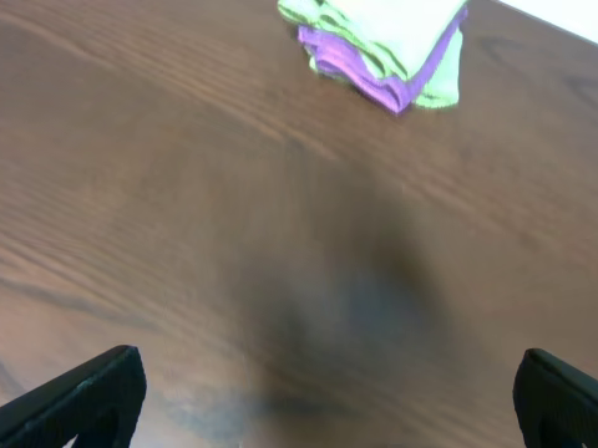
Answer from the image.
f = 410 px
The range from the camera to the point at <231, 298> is 28.4cm.
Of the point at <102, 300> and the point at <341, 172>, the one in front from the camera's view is the point at <102, 300>.
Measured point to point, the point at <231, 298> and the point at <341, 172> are 14.1cm apart.
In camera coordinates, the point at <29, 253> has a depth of 27.8cm.
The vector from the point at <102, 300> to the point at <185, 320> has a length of 5.4cm.
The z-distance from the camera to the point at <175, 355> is 26.2cm.
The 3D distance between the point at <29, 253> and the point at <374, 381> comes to 24.6cm.
